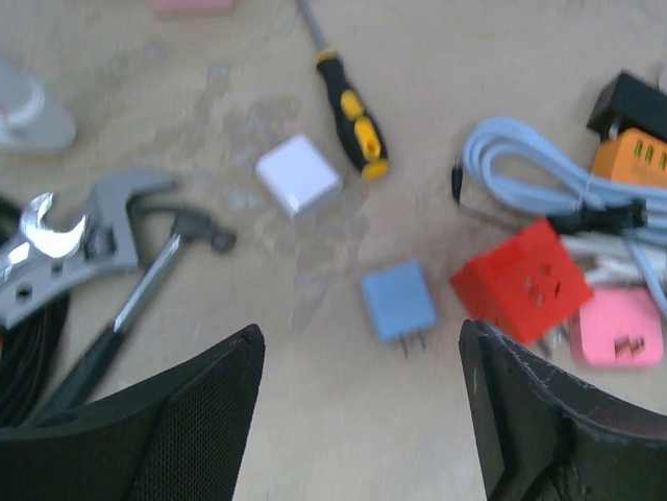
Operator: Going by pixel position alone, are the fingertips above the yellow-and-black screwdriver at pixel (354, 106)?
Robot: no
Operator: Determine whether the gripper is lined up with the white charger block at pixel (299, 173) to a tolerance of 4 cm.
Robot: no
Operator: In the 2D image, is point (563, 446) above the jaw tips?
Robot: no
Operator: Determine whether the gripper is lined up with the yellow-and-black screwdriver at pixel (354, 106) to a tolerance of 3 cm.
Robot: no
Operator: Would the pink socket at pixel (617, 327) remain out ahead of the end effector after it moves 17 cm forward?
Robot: no
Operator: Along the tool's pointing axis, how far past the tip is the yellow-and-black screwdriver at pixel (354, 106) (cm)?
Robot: 20.3 cm
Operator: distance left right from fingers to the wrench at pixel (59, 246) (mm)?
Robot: left: 190 mm
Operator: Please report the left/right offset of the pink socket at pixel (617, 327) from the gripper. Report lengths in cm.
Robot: right: 16.7 cm
